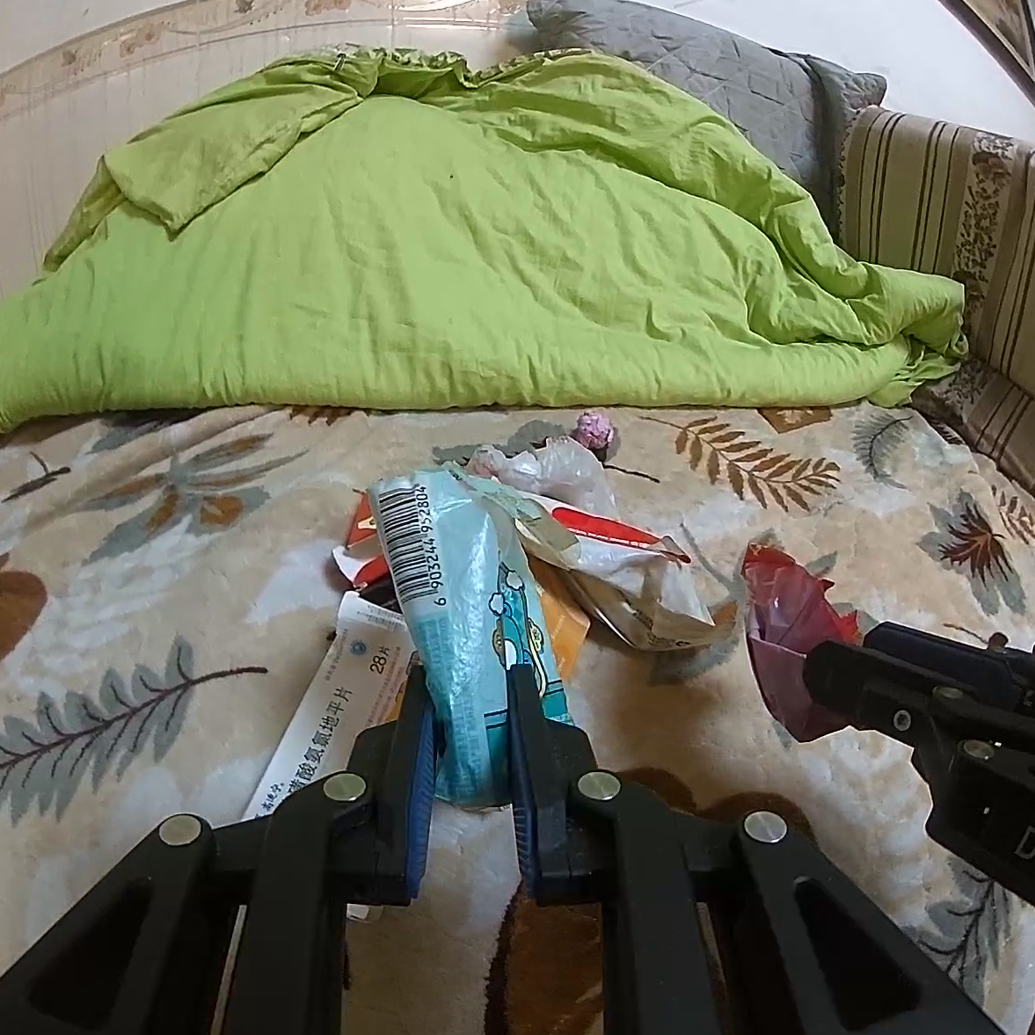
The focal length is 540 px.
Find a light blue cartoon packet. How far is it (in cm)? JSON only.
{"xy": [462, 580], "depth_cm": 10.8}
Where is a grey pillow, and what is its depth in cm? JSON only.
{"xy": [805, 132], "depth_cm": 59.4}
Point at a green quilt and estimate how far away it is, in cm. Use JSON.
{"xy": [345, 228], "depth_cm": 41.8}
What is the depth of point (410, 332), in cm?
41.6
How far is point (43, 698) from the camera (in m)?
0.189
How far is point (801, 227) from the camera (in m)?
0.519
